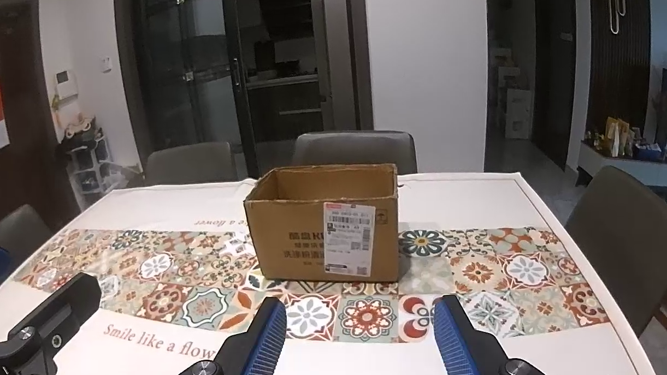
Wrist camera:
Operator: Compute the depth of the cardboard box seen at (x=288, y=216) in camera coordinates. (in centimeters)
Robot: 48.4cm
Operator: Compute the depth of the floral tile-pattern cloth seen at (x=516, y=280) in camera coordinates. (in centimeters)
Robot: 50.1cm
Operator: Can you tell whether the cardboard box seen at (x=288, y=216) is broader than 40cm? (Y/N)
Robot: N
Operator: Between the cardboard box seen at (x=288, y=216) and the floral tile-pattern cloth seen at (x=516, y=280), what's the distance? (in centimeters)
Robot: 37.5cm
